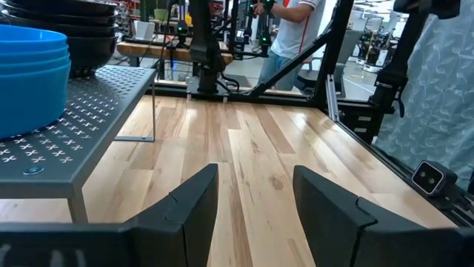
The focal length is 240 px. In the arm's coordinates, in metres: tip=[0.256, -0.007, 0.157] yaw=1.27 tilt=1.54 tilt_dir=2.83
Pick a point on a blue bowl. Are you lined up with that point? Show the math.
Blue bowl: at (33, 91)
Where the gripper would land, going straight down: below the image
Gap right in the image ≈ -0.155 m
Gap up in the image ≈ 0.070 m
Image right, in the arm's axes = (cos(yaw), sin(yaw)) = (cos(1.27), sin(1.27)) = (0.296, 0.955)
Image up, in the arm's axes = (-sin(yaw), cos(yaw)) = (-0.955, 0.296)
Move = gap right · image right + gap up · image up = -0.155 · (0.296, 0.955) + 0.070 · (-0.955, 0.296) = (-0.113, -0.127) m
Goal = tip + move = (0.256, -0.007) + (-0.113, -0.127) = (0.143, -0.134) m
Length of the move = √((-0.113)² + (-0.127)²) = 0.170 m
Lined up (within 0.02 m)? 0.170 ≥ 0.02, so no
